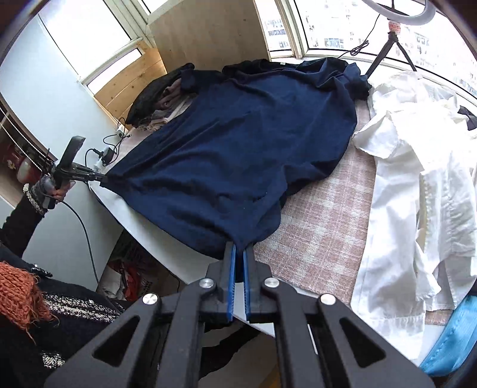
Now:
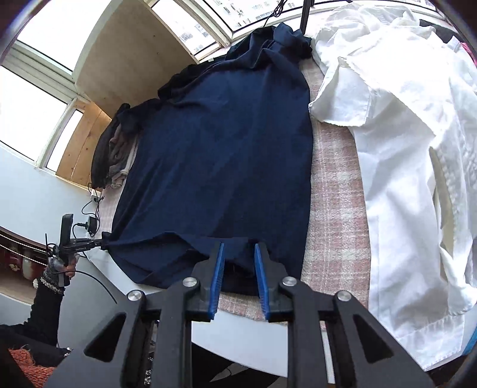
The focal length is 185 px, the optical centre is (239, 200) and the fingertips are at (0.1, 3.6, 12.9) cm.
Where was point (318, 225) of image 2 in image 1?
[334, 212]
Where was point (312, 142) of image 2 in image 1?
[344, 158]
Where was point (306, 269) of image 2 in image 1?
[316, 240]
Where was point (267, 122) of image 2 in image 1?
[317, 132]
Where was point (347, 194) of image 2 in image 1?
[359, 200]
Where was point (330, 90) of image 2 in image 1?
[372, 129]
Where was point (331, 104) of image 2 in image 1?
[369, 139]
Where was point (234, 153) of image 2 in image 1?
[280, 144]
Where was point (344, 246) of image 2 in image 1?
[348, 233]
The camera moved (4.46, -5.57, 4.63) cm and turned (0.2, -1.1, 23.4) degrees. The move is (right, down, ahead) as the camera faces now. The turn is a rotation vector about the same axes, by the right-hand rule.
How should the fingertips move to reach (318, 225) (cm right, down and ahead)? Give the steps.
Match in image 1: (334, 212)
Lens distortion: too large to triangulate
Depth ≈ 15.8 cm
Right of the camera ≈ 7.3 cm
Down from the camera ≈ 2.3 cm
From the fingertips = (right, down, depth) - fingertips = (7.3, 2.3, 15.8) - (0.1, 3.6, 12.9) = (7.2, -1.3, 2.9) cm
Would closing now pinch that exact spot? no
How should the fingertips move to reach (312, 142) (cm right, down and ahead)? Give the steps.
Match in image 1: (344, 158)
Lens distortion: too large to triangulate
Depth ≈ 18.9 cm
Right of the camera ≈ 8.2 cm
Down from the camera ≈ -6.4 cm
From the fingertips = (right, down, depth) - fingertips = (8.2, -6.4, 18.9) - (0.1, 3.6, 12.9) = (8.1, -10.0, 6.0) cm
Would closing now pinch that exact spot? no
